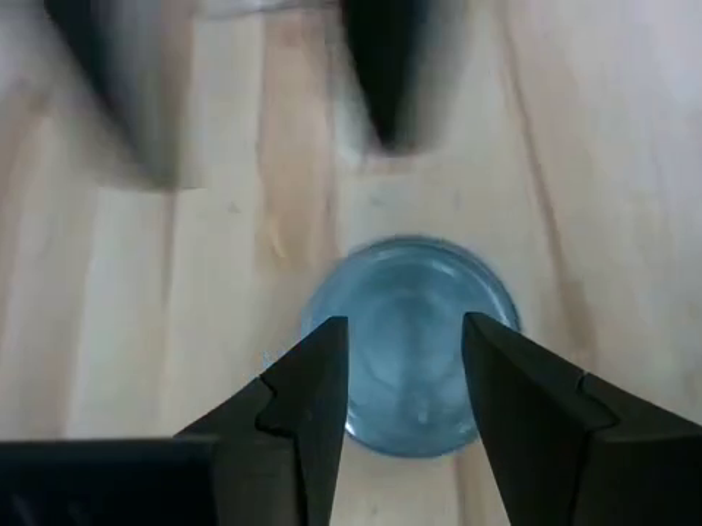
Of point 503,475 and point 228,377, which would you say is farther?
point 228,377

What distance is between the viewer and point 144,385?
222 mm

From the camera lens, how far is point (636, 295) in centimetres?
20.3

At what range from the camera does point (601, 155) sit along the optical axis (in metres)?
0.225

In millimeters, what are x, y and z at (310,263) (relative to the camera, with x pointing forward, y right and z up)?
(229, -19, 0)

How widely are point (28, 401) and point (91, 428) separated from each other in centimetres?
3.6

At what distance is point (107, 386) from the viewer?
0.224 m

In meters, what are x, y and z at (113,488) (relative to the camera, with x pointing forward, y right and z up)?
(0.036, -0.018, -0.017)

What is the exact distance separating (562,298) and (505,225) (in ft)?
0.137

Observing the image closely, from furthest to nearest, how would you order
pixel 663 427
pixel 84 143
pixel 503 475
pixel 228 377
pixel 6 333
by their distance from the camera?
pixel 84 143
pixel 6 333
pixel 228 377
pixel 503 475
pixel 663 427

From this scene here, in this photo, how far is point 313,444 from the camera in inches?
2.71

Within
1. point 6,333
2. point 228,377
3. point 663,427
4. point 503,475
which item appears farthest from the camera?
point 6,333

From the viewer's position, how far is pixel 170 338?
0.227 metres

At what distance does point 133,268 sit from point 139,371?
5.2 cm

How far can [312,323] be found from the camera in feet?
0.687

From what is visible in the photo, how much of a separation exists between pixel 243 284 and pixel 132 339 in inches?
2.32

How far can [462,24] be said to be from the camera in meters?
0.260

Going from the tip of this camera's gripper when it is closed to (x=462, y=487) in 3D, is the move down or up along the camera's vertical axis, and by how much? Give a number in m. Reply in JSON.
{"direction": "down", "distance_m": 0.072}

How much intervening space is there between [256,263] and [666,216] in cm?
19.2

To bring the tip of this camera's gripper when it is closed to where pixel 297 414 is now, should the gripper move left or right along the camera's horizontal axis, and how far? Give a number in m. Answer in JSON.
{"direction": "left", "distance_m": 0.021}

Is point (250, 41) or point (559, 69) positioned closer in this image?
point (559, 69)

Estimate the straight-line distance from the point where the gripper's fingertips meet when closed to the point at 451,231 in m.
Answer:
0.124

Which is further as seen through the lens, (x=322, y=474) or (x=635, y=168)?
(x=635, y=168)

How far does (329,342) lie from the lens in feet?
0.294

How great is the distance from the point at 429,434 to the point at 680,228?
0.146 m

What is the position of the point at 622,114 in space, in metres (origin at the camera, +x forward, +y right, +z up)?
(0.230, 0.135, 0.074)

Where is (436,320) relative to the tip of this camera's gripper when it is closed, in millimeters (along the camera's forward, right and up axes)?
(93, 22, -6)
